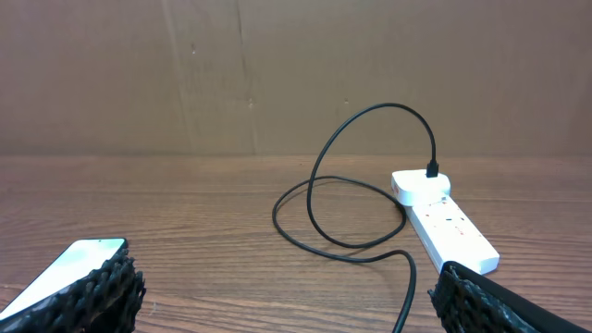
What's the along-axis gap between the gripper tips and the phone in millimetres?
Answer: 215
Can you see if the phone is left of the fingertips? Reply YES or NO.
Answer: YES.
